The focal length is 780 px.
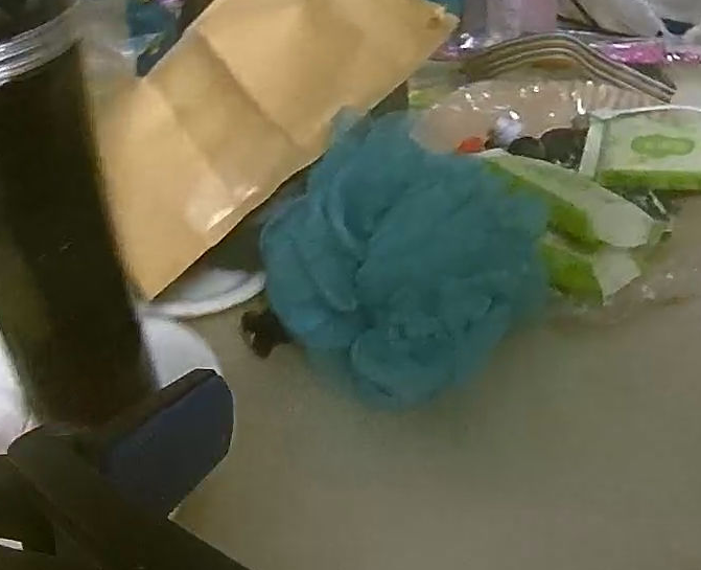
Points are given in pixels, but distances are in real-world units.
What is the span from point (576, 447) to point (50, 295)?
236mm

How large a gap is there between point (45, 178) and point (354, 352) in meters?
0.16

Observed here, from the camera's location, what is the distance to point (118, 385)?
1.062ft

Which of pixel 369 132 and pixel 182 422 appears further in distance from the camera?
pixel 369 132

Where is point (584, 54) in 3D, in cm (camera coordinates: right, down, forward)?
(17.4, -17.2, 54.5)

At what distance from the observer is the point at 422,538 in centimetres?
31.2

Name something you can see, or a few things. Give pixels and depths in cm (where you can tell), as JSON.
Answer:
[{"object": "brown envelope", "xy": [264, 106], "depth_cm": 38.4}, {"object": "teal mesh bath loofah", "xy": [400, 252]}, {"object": "glossy table", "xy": [541, 466], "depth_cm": 33.5}]

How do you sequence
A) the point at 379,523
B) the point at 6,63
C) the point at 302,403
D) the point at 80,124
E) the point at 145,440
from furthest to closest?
1. the point at 302,403
2. the point at 379,523
3. the point at 80,124
4. the point at 6,63
5. the point at 145,440

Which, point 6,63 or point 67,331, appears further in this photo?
point 67,331

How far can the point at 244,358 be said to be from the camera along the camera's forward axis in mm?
392

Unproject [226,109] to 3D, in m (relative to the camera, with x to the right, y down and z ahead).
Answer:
(-0.064, -0.086, 0.380)

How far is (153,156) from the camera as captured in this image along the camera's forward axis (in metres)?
0.37

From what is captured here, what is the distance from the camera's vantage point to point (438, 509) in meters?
0.32

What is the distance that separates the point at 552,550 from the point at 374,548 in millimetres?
73

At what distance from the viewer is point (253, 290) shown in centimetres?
41.1

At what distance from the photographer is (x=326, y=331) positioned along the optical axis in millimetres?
359

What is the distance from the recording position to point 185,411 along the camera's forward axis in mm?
124

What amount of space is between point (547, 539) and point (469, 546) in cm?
3.3
